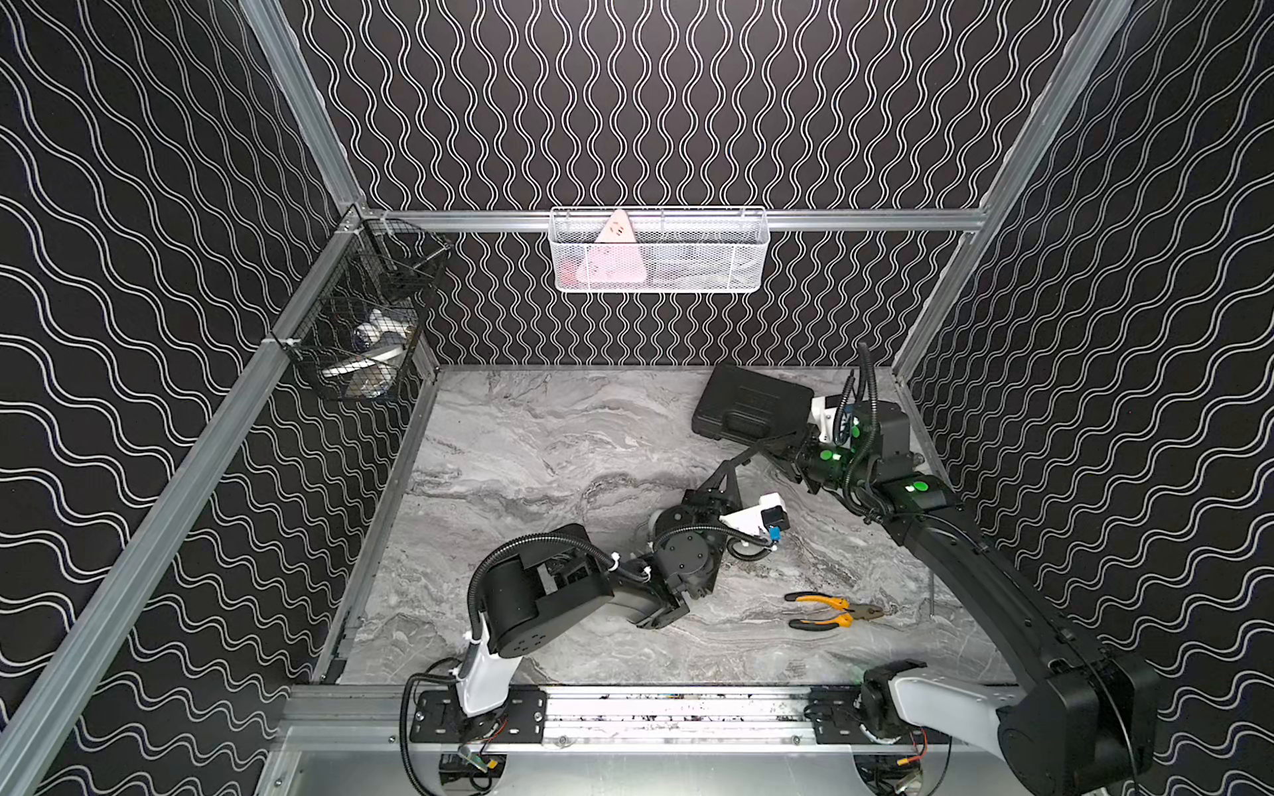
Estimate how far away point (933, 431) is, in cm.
114.8
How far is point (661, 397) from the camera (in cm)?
117.5
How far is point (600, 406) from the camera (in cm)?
115.7
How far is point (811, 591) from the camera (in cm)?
88.9
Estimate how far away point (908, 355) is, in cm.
120.2
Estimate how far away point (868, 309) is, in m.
1.140
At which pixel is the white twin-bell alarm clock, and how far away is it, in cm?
(689, 558), 63.5 cm
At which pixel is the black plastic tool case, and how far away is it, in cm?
(736, 404), 109.0 cm
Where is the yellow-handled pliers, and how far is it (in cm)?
(849, 610), 86.0 cm
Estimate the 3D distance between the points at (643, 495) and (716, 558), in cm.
31.9
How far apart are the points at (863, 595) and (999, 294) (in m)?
0.616
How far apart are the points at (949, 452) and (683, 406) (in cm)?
59.2
